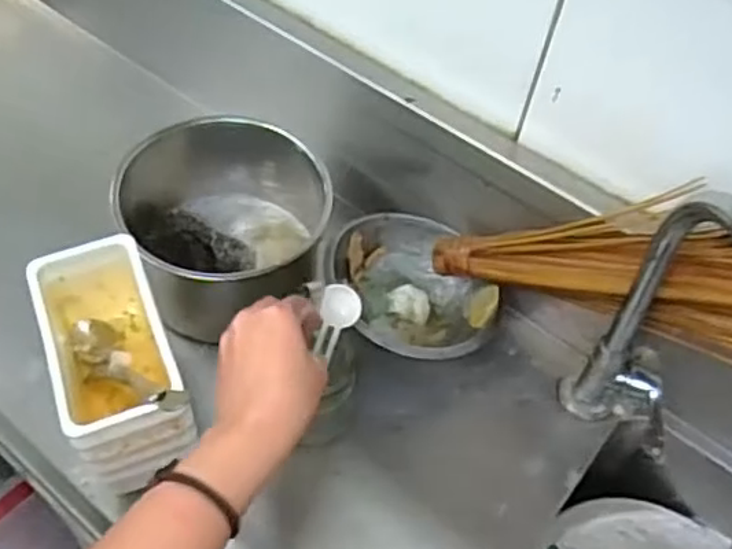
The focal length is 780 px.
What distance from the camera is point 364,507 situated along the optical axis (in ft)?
1.958

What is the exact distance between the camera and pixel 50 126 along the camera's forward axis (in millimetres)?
843

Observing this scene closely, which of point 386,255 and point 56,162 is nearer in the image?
point 386,255

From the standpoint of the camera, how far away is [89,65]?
907 mm

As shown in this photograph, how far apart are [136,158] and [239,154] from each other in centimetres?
8.6

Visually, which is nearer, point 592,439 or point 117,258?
point 117,258

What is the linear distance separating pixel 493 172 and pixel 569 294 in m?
0.119

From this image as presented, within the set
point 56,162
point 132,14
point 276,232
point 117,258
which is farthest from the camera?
point 132,14

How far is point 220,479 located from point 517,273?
0.322m

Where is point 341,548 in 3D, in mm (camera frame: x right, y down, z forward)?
(-18, 203, 577)

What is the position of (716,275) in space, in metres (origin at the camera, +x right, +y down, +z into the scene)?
(0.237, 0.000, 0.538)

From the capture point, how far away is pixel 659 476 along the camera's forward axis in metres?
0.720

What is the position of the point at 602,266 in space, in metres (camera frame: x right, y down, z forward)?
(0.173, -0.006, 0.580)

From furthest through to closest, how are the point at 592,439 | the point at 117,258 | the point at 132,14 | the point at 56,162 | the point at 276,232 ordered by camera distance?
1. the point at 132,14
2. the point at 56,162
3. the point at 276,232
4. the point at 592,439
5. the point at 117,258

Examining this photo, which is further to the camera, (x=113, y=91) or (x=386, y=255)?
(x=113, y=91)

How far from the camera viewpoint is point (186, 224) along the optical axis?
0.700m

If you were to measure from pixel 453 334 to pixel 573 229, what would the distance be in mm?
147

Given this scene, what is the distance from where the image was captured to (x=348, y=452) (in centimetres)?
61.9

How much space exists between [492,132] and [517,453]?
0.868ft

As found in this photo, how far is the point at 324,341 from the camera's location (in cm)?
58.9

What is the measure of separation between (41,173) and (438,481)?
0.521 meters

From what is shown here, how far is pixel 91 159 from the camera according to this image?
0.842m

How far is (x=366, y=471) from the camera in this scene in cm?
61.3
